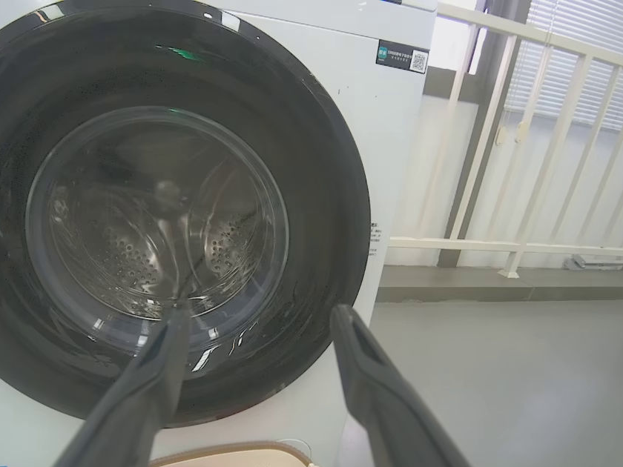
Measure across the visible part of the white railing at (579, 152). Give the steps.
True size ≈ 85.3 cm
Edges: (558, 254), (601, 48)
Size in the image = √((601 - 558)² + (254 - 48)²) = 210 px
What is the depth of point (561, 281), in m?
1.62
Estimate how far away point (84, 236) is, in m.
0.45
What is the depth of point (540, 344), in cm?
119.8
